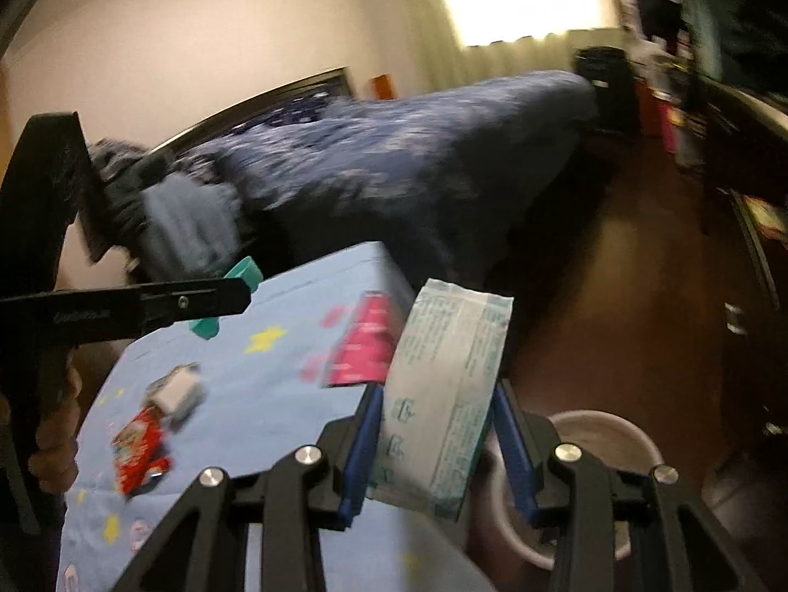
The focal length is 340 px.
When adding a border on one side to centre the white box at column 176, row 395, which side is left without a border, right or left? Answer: right
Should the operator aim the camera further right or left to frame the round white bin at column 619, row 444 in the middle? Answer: right
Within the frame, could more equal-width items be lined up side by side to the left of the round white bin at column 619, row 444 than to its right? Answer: yes
